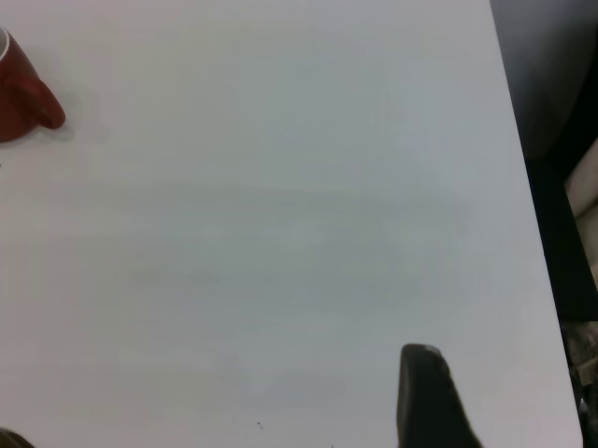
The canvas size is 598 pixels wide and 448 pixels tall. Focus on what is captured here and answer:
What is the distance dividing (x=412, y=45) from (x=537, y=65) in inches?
23.28

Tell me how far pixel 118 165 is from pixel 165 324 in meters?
0.174

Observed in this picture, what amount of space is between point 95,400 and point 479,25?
1.879 ft

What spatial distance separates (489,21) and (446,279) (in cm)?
34.5

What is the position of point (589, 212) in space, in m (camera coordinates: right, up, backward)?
(0.541, 0.030, -1.052)

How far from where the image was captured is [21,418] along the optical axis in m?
0.443

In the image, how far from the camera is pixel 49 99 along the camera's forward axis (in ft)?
1.776

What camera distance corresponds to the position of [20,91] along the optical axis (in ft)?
1.698

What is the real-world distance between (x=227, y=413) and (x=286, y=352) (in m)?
0.068

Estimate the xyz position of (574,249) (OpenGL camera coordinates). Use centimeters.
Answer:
(47.6, -3.5, -97.4)

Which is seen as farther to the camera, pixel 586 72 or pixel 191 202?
pixel 586 72

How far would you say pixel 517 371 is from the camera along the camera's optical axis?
47.4cm

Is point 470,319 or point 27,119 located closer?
point 470,319

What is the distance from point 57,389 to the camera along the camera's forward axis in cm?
45.5

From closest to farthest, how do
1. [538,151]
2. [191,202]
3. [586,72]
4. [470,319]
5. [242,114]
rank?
[470,319] → [191,202] → [242,114] → [586,72] → [538,151]

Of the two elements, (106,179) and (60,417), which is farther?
(106,179)

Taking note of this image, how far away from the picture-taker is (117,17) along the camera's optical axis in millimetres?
657

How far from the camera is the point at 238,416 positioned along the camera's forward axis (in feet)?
1.474

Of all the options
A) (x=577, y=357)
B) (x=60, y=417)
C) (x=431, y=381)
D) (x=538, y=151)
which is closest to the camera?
(x=431, y=381)

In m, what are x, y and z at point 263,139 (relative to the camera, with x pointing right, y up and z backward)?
(-0.032, 0.092, -0.581)

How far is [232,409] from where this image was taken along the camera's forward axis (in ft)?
1.482

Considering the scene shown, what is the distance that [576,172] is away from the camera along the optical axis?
109.3 cm

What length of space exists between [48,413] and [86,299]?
0.096 m
